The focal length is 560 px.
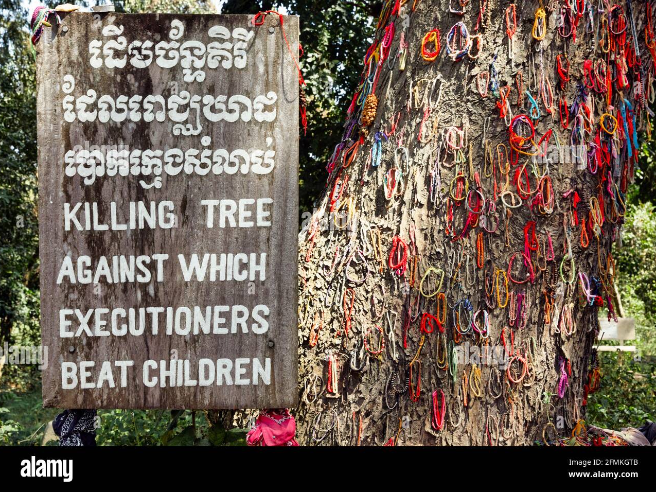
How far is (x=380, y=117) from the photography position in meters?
2.46

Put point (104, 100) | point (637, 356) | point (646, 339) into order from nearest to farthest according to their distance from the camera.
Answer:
point (104, 100), point (637, 356), point (646, 339)

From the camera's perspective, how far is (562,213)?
2.28 metres

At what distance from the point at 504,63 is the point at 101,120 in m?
1.63

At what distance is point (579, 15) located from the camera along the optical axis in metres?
2.31

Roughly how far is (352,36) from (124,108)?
17.0ft

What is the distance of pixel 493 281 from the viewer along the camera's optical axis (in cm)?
224

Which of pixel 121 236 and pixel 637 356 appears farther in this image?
pixel 637 356

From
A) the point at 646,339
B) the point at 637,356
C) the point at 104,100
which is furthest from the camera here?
the point at 646,339

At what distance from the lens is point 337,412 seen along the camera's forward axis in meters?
2.30

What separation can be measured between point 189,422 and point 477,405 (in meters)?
2.44

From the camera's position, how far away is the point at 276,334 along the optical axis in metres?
2.19

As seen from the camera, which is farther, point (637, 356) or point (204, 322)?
point (637, 356)

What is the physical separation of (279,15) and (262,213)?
774 mm

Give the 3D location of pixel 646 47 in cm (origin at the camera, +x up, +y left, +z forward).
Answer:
(88, -142, 248)

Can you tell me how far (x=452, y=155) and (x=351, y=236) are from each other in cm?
54

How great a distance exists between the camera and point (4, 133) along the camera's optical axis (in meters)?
8.02

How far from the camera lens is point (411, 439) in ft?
7.35

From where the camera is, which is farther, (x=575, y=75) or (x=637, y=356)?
(x=637, y=356)

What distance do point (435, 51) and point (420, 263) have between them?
0.90 m

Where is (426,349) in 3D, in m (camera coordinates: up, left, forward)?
(-0.42, -0.40, 2.26)

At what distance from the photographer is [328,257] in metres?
2.43
